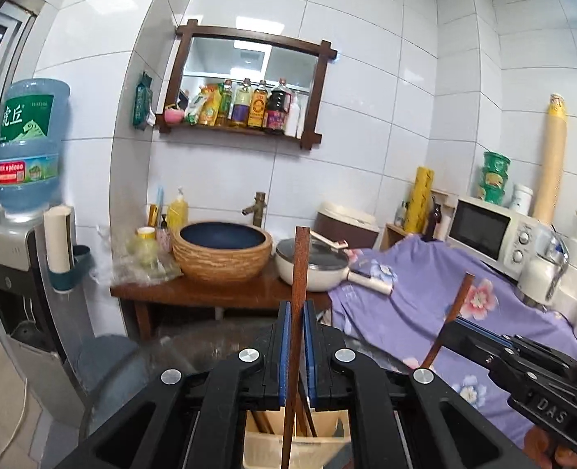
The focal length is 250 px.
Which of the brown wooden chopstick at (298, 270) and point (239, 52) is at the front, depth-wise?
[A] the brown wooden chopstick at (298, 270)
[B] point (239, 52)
[A] the brown wooden chopstick at (298, 270)
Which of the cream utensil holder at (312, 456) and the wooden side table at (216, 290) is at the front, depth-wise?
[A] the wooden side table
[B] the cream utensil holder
[B] the cream utensil holder
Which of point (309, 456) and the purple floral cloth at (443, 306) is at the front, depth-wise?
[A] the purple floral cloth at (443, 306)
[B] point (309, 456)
[B] point (309, 456)
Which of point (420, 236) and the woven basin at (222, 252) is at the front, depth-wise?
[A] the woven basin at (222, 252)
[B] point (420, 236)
[A] the woven basin at (222, 252)
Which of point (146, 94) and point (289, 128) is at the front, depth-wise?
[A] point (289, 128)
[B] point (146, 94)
[B] point (146, 94)
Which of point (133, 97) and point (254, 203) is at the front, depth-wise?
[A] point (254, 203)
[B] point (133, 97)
[B] point (133, 97)
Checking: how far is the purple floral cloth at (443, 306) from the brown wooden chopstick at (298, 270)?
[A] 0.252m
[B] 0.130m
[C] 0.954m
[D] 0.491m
[C] 0.954m
